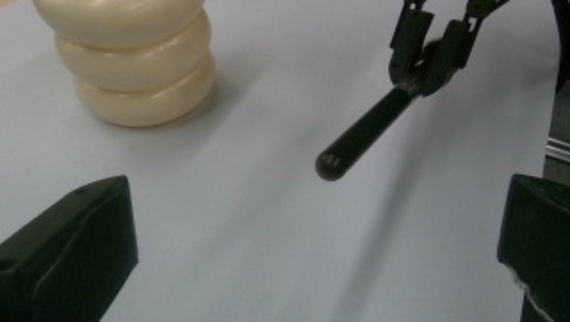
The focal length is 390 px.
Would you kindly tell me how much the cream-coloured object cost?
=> I'm sorry, but the photo doesn't show what it cost, so I can't tell.
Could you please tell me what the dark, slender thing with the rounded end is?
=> It looks like a dark rod or handle with a rounded tip, though I can't be sure what tool it belongs to.
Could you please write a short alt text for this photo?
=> A robot's-eye view of a pale tabletop with a cream ringed object and a dark rod held in a black gripper.
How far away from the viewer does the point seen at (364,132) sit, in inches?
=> 6.3 inches
